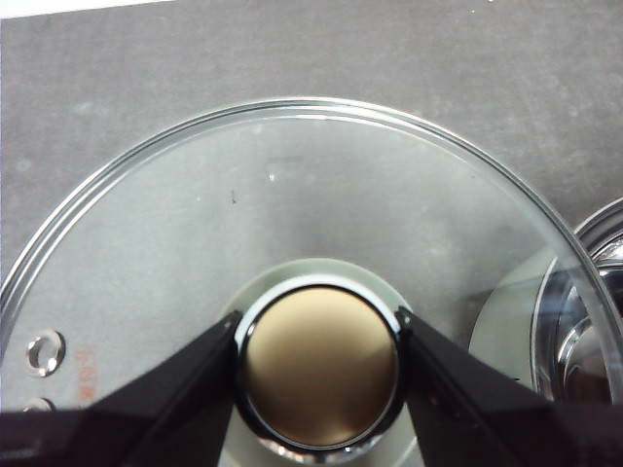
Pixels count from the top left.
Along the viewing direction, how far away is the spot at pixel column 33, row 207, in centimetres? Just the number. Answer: 45
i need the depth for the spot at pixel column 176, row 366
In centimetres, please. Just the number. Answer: 9
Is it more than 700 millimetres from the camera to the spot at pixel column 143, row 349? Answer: No.
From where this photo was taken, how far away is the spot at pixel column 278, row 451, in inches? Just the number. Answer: 4
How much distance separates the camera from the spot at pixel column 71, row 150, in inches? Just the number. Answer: 19
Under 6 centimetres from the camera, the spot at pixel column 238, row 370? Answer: No.
